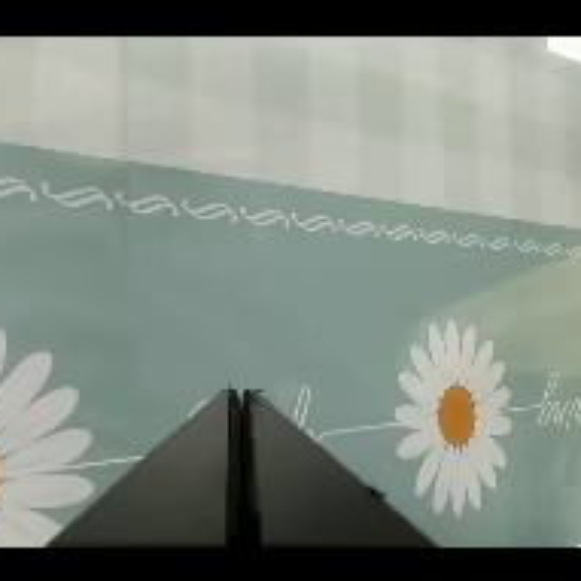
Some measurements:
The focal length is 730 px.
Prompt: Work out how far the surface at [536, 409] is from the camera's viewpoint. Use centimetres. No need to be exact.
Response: approx. 53 centimetres

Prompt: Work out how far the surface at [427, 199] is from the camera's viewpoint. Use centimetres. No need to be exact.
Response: approx. 47 centimetres

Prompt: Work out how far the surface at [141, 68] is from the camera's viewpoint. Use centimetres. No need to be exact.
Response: approx. 34 centimetres

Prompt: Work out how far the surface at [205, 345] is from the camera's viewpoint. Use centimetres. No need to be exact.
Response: approx. 35 centimetres

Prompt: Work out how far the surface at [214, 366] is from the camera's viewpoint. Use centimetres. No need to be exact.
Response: approx. 35 centimetres

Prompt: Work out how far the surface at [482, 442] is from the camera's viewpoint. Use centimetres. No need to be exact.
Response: approx. 48 centimetres

